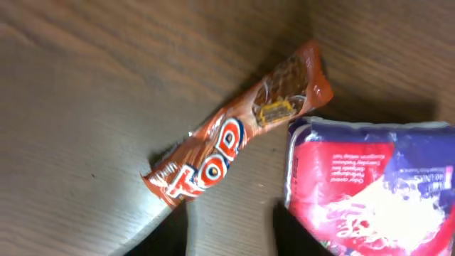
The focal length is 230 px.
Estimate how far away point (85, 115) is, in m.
0.193
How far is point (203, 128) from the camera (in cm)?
19.9
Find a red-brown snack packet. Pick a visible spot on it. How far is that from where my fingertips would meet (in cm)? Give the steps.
Where the fingertips would meet: pixel (227, 210), depth ≈ 9.5 cm
Red-brown snack packet: pixel (293, 91), depth ≈ 17.1 cm
Forward = object depth − fingertip depth = 17.1 − 9.5 = 7.6 cm
Right of the fingertips ≈ 4.8 cm
Down from the fingertips ≈ -6.1 cm
Straight-line distance = √(forward² + right² + down²) = √(7.6² + 4.8² + (-6.1)²) = 10.9 cm
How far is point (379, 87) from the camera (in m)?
0.209
